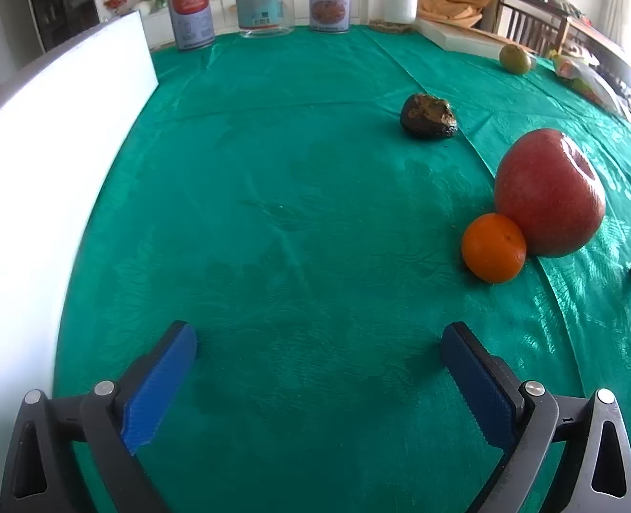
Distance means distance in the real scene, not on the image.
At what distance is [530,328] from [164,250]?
183 mm

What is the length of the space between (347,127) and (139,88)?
209 mm

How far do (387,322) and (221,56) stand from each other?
1.184 ft

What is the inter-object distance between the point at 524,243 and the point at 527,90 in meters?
0.32

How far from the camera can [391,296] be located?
0.12 meters

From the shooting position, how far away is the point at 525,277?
124mm

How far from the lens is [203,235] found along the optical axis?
5.57 inches

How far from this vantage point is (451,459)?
0.08 m

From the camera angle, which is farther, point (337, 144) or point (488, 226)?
point (337, 144)

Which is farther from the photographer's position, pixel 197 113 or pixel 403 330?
pixel 197 113

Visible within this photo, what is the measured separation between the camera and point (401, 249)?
5.32 inches

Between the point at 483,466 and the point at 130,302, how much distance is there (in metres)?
0.17

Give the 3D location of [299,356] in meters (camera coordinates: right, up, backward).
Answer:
(-0.006, -0.038, -0.109)

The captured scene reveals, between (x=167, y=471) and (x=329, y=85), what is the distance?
28.9 centimetres

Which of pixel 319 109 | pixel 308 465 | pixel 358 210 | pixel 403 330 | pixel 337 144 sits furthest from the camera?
pixel 319 109

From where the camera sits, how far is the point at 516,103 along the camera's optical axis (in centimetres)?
23.5

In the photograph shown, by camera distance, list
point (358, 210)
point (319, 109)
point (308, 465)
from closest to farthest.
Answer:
point (308, 465)
point (358, 210)
point (319, 109)

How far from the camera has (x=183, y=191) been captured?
0.16 m

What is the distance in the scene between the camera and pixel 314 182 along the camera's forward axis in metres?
0.16

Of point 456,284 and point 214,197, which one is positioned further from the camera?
point 214,197

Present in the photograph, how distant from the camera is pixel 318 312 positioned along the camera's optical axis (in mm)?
119

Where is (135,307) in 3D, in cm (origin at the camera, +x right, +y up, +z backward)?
(-8.4, -2.5, -11.9)

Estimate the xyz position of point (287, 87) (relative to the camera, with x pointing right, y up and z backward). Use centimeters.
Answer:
(-2.5, 15.0, -23.1)
